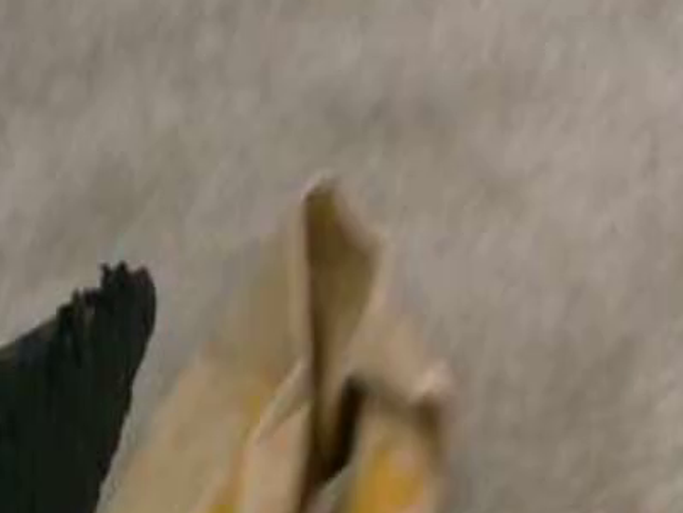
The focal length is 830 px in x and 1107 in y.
Does pixel [372, 501] appear deeper in the image than pixel [466, 118]? Reply YES or NO. -> NO
Looking at this photo, what's the depth of pixel [16, 11] (mm)? -> about 306 mm
dist pixel [466, 118] to pixel [476, 82] (mm)? -> about 16 mm
Estimate the camera's range to pixel [106, 214]. In mm, please. -> about 281 mm
Guess how far pixel [563, 21] is from the lens. In mm, please. -> about 358 mm
What's the distance to pixel [16, 296] from the camera position (mm)? -> about 264 mm
What's the distance to pixel [476, 82] from the camera position (mm)? -> about 334 mm
How much distance lies between pixel [16, 296] and pixel [16, 11], point to point (mm)? -> about 86 mm
